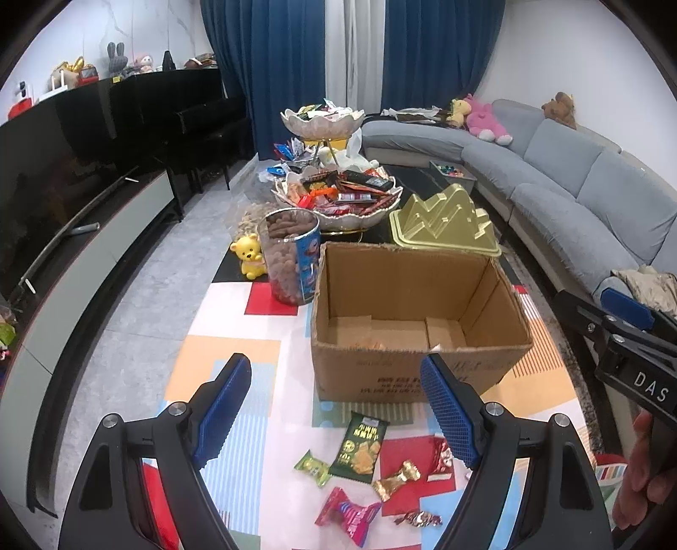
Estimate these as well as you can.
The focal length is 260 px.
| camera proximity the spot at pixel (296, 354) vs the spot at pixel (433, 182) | spot at pixel (296, 354) |
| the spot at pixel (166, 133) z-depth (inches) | 44.3 |
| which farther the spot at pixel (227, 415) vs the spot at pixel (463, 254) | spot at pixel (463, 254) |
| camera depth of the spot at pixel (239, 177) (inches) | 19.0 |
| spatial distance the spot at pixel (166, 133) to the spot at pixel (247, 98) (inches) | 46.0 |
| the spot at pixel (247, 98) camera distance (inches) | 74.5 |
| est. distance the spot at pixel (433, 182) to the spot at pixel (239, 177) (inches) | 27.5 |
